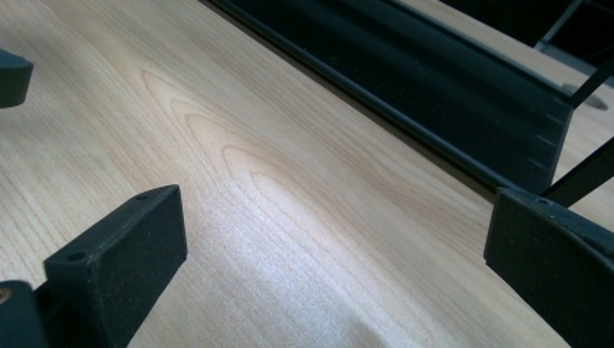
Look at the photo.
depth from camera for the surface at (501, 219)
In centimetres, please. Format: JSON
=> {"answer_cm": 8.7}
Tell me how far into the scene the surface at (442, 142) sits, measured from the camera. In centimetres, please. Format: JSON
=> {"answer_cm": 25.0}
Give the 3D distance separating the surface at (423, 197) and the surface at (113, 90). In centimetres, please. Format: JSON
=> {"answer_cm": 23.6}
